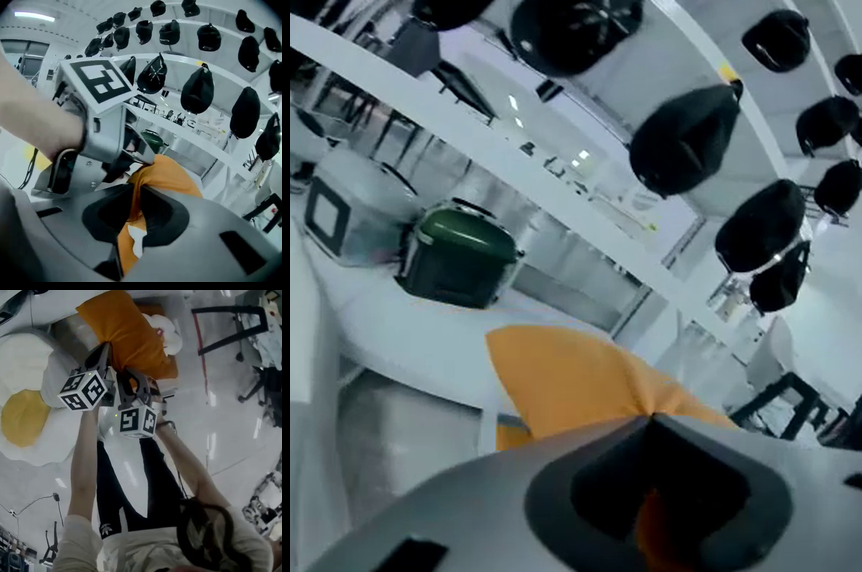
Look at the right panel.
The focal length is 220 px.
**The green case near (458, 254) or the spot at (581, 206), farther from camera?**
green case near (458, 254)

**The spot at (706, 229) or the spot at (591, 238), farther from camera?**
spot at (706, 229)

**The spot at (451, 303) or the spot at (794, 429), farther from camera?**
spot at (451, 303)

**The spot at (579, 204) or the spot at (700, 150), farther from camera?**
spot at (579, 204)

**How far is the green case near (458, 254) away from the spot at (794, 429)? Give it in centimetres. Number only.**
98.9

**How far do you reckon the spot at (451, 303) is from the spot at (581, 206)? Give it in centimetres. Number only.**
53.8

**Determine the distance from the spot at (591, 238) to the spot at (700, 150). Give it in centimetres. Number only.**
21.5

